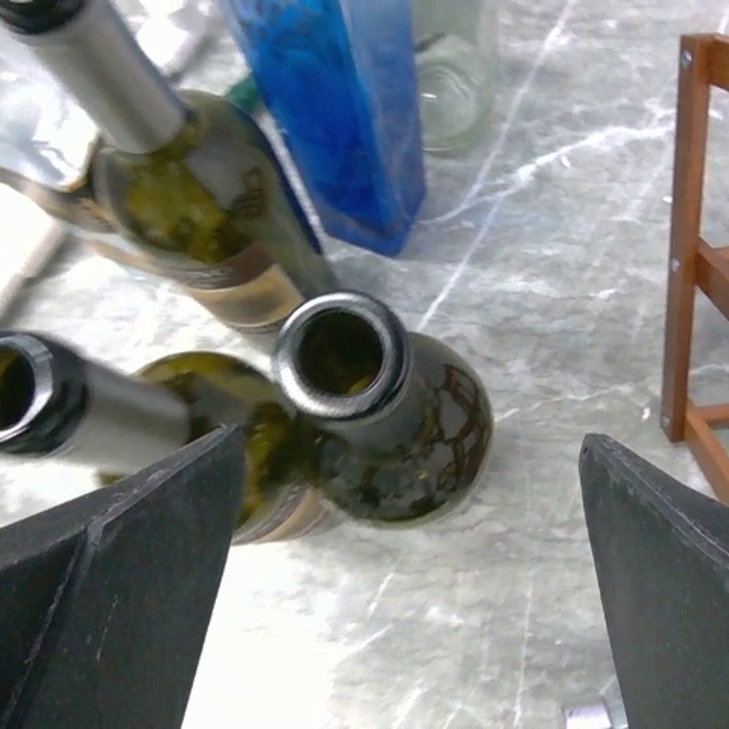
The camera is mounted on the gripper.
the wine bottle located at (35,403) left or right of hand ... left
